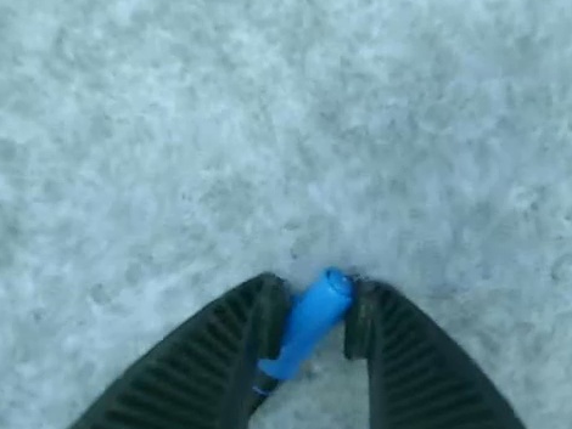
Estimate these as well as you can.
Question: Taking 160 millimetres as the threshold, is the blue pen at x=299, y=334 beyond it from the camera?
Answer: no

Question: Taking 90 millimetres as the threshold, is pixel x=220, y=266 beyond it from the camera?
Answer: yes

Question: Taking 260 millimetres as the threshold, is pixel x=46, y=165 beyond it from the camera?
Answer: no

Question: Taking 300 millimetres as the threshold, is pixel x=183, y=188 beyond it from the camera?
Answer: no

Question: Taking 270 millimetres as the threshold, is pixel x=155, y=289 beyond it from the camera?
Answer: no

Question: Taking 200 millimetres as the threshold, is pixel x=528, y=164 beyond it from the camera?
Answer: no

